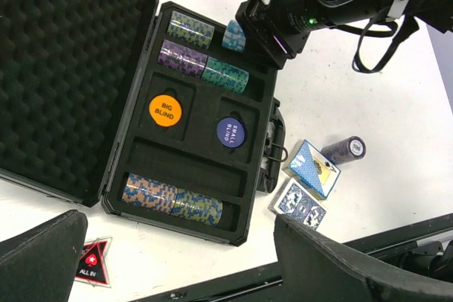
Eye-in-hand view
Determine the axial distance between the fingertips and the purple roll located at (178, 57).
Answer: Around 0.346 m.
